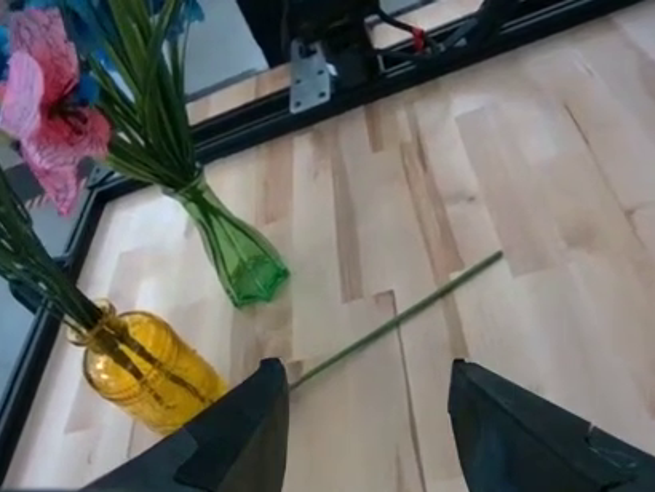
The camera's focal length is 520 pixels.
Depth of the green vase from the viewer? [cm]
Answer:
roughly 43.5 cm
For alignment with the green vase, would you move the gripper left or right?
Answer:
left
